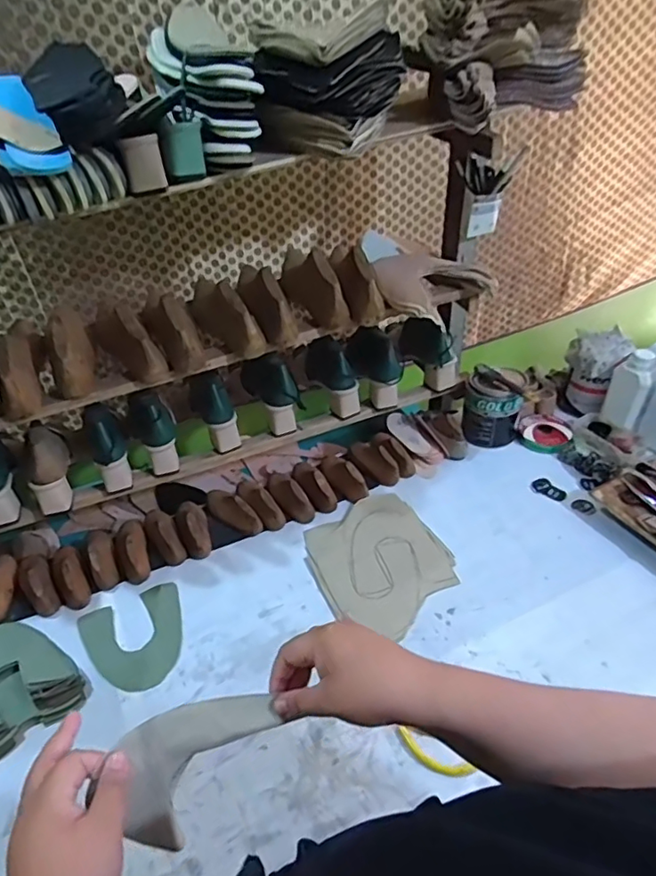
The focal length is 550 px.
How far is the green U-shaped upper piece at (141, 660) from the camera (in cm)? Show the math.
Opposite edges: (80, 640), (180, 599)
Physical span ≈ 16.6 cm
Span in pixels = sqrt((180 - 80)^2 + (640 - 599)^2) = 108 px
Depth = focal length * physical span / span in pixels = 550 * 16.6 / 108 = 84.5 cm
